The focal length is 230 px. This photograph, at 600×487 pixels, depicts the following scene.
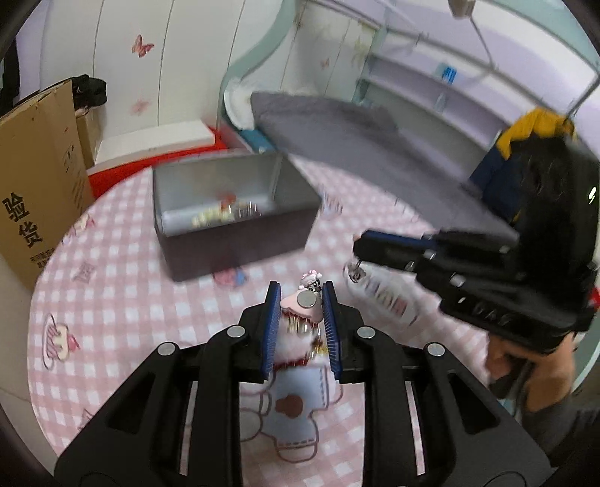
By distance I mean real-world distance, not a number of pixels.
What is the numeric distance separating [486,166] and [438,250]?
1227 mm

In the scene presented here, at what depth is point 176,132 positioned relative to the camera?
1.007 m

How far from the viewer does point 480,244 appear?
0.412 feet

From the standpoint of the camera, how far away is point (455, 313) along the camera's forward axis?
0.285ft

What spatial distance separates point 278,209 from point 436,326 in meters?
0.210

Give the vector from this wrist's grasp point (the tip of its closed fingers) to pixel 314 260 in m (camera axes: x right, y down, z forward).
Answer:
(0.013, -0.004, 0.109)

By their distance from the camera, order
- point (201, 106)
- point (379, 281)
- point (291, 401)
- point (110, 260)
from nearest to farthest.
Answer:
point (291, 401) < point (110, 260) < point (379, 281) < point (201, 106)

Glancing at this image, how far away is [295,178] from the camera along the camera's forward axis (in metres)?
0.236

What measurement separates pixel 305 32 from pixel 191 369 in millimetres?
1656

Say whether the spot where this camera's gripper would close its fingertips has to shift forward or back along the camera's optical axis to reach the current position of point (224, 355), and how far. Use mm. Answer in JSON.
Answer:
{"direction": "back", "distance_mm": 66}

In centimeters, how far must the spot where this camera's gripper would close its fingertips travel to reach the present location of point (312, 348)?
7.4

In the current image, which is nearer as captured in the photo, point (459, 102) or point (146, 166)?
point (146, 166)

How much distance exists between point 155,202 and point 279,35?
1.417m

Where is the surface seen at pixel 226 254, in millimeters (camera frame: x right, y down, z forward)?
(-63, 20, 186)

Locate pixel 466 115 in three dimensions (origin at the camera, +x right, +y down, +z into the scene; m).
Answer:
(1.053, -0.737, 1.072)

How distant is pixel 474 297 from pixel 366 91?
205.8 centimetres

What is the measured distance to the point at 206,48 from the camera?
879 millimetres

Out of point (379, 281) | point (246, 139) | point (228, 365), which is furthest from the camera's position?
point (246, 139)

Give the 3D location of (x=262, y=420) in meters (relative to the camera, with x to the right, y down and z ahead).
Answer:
(-0.028, 0.133, 0.121)

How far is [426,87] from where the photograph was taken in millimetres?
1199

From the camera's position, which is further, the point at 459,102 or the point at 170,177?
the point at 459,102

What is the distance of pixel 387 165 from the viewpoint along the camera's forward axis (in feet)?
3.174

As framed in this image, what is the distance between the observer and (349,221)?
0.989 feet

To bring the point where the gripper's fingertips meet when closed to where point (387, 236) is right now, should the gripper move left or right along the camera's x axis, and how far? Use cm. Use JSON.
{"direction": "right", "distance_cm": 5.6}

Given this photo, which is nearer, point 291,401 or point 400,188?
point 291,401

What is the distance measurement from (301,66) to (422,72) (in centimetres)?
83.6

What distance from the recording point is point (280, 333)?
175mm
